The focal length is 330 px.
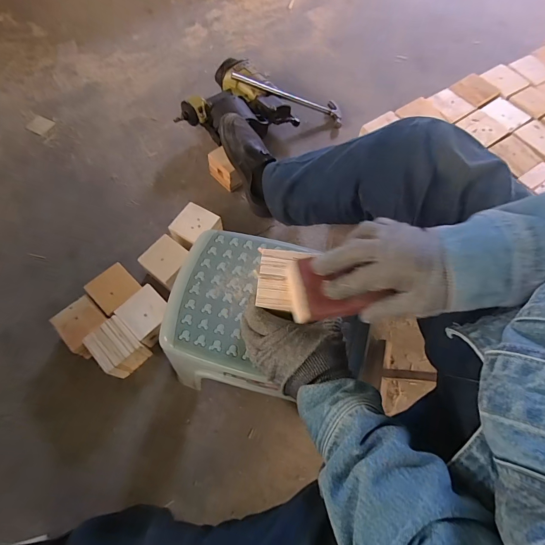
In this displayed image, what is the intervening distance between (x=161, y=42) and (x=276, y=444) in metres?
1.424

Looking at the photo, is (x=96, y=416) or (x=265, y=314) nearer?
(x=265, y=314)

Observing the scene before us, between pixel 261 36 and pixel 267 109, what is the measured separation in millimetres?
559

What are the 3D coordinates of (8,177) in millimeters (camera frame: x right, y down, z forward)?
(-776, -279, 968)

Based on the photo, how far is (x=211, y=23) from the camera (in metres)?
1.306

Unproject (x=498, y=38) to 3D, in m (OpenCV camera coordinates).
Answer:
(0.909, -0.941, 1.326)

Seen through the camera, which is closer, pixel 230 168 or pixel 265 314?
pixel 265 314

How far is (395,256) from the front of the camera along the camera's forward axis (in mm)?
335

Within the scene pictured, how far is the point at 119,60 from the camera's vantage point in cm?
120.7

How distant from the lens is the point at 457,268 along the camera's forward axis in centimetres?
31.9

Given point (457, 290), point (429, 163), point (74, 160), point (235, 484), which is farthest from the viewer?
point (74, 160)

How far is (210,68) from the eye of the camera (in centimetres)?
122.4

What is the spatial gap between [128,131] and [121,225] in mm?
365

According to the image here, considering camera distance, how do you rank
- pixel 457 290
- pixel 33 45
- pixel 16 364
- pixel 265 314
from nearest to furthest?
1. pixel 457 290
2. pixel 265 314
3. pixel 16 364
4. pixel 33 45

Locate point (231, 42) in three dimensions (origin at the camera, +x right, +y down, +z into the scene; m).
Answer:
(-0.158, -0.882, 1.266)

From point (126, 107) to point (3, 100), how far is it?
1.318 ft

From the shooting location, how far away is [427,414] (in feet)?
1.291

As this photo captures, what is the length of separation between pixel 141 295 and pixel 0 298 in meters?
0.391

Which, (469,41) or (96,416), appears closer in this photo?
(96,416)

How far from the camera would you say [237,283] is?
1.692 ft

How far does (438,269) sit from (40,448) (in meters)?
0.839

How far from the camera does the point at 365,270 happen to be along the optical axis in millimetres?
347

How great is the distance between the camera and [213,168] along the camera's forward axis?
0.942 metres
